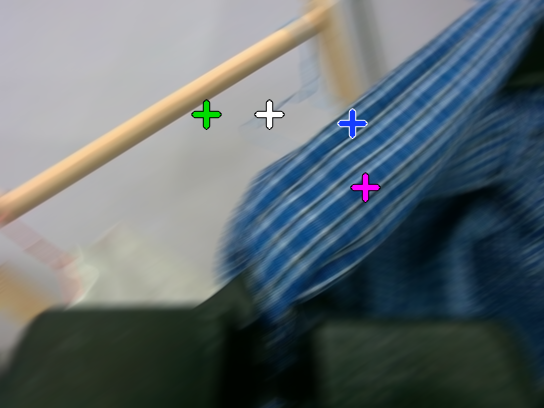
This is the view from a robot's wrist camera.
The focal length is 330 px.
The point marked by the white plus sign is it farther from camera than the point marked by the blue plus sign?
Yes
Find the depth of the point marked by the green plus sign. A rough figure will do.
787 mm
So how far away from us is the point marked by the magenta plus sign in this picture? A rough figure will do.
86 mm
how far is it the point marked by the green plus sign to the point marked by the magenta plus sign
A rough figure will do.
756 mm
